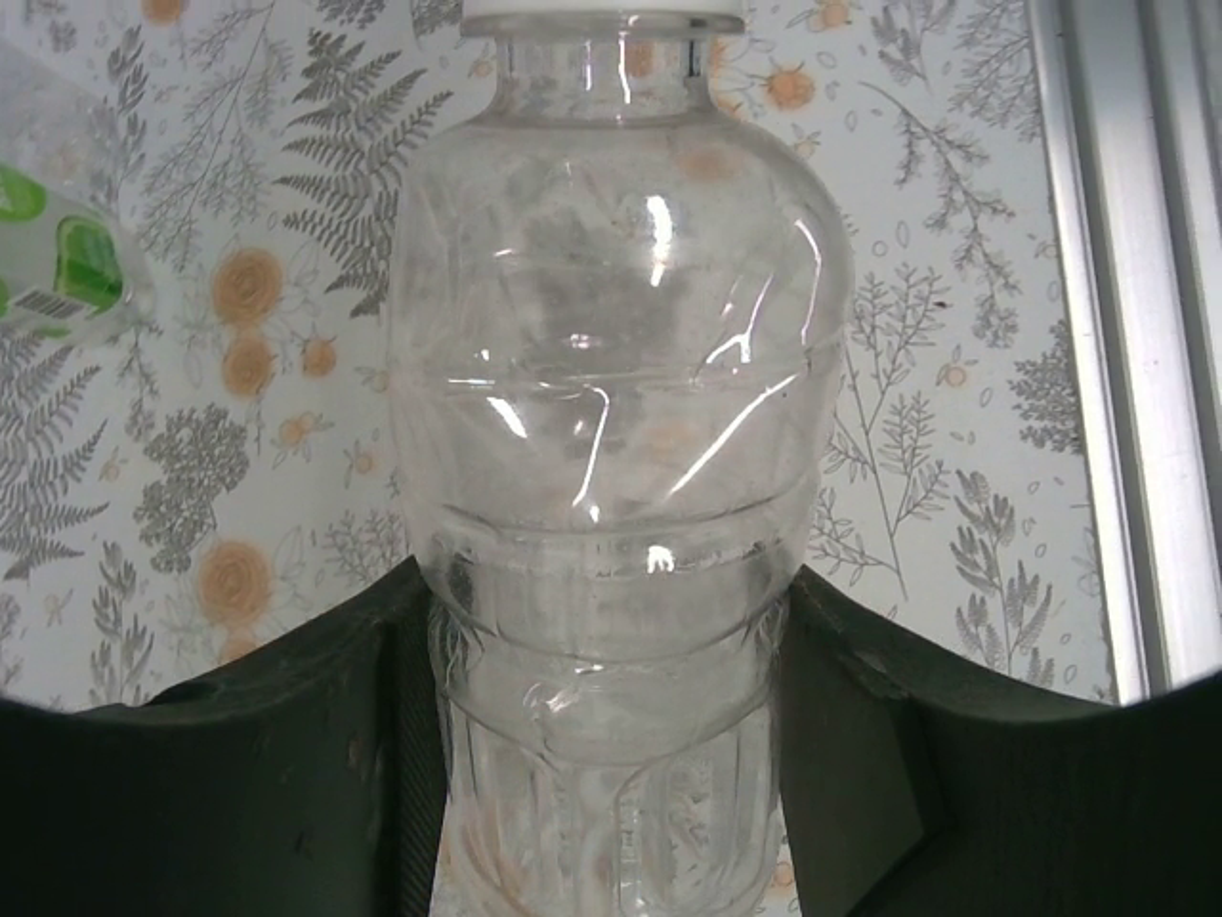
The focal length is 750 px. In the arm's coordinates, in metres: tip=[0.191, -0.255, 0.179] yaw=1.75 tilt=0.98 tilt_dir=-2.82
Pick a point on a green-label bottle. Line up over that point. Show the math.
Green-label bottle: pixel (48, 268)
Going straight down, the gripper lands at: (697, 541)
Error right in the picture ≈ -0.275 m
Error up in the picture ≈ 0.118 m
Picture right, in the arm's axes = (cos(yaw), sin(yaw)) = (cos(1.75), sin(1.75)) = (-0.178, 0.984)
Picture up, in the arm's axes = (-sin(yaw), cos(yaw)) = (-0.984, -0.178)
Move = error right × picture right + error up × picture up = -0.275 × (-0.178, 0.984) + 0.118 × (-0.984, -0.178) = (-0.067, -0.292) m
Goal = tip + move = (0.191, -0.255) + (-0.067, -0.292) = (0.124, -0.547) m
Length of the move = √((-0.067)² + (-0.292)²) = 0.300 m
Lined up before the move (within 0.02 m)? 0.300 ≥ 0.02, so no
